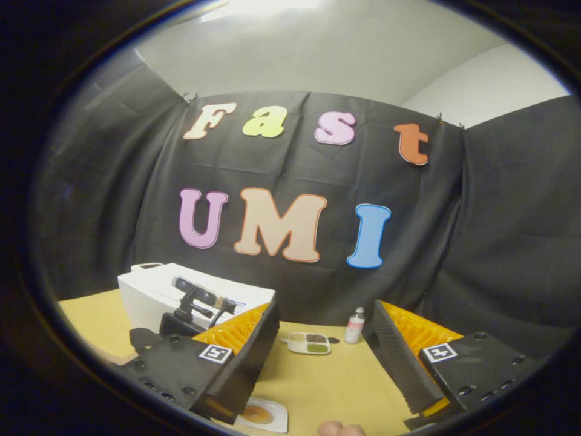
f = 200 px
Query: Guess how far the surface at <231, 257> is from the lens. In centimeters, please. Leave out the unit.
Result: 82.4
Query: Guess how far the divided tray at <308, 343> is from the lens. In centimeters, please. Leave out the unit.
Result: 60.5
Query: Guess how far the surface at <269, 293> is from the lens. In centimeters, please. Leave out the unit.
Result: 57.7
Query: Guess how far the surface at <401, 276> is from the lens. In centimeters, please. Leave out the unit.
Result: 73.0
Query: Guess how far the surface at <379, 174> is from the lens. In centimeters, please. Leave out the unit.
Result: 76.8
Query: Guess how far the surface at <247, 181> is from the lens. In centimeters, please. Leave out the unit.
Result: 84.1
